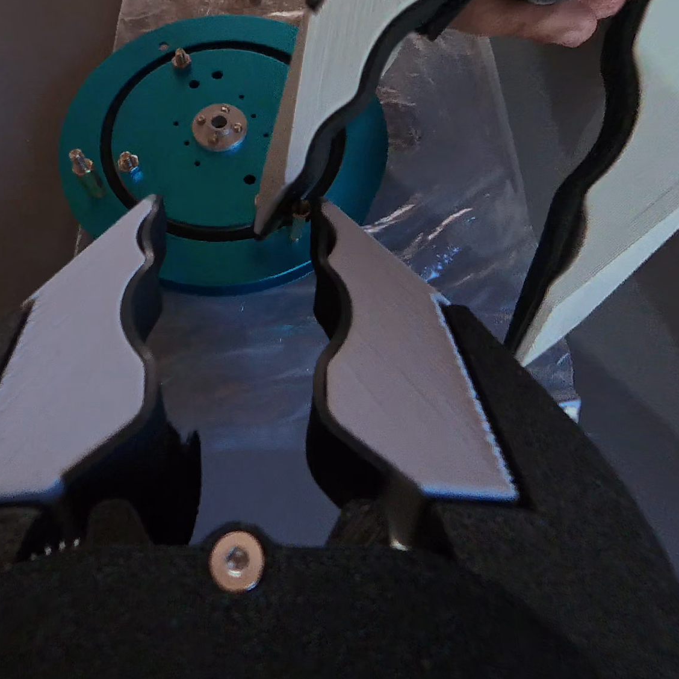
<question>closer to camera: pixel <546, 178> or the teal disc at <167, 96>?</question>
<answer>The teal disc at <167, 96>.</answer>
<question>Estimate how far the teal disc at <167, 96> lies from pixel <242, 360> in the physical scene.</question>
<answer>103 mm.</answer>
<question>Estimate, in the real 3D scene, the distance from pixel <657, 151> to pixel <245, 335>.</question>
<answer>123 mm.</answer>
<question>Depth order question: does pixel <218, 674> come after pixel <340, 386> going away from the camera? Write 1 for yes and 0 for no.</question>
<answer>0</answer>
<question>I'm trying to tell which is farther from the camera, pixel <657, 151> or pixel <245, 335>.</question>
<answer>Pixel <245, 335>.</answer>
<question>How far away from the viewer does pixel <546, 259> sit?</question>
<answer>130 mm.</answer>
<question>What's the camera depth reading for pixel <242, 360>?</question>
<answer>169 mm.</answer>
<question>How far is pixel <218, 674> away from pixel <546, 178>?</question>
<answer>206 mm.</answer>
